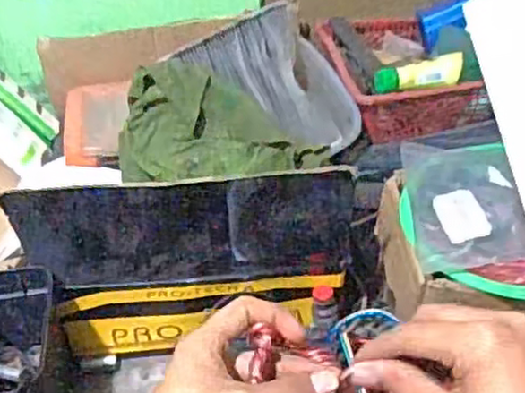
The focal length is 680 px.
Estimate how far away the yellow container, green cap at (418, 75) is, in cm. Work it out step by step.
Opposite edges: (372, 86), (464, 66)
True span ≈ 12.5 cm
Span in the image = √((464 - 372)² + (86 - 66)²) = 94 px
Depth = focal length × true span / span in the image = 680 × 12.5 / 94 = 90.4 cm
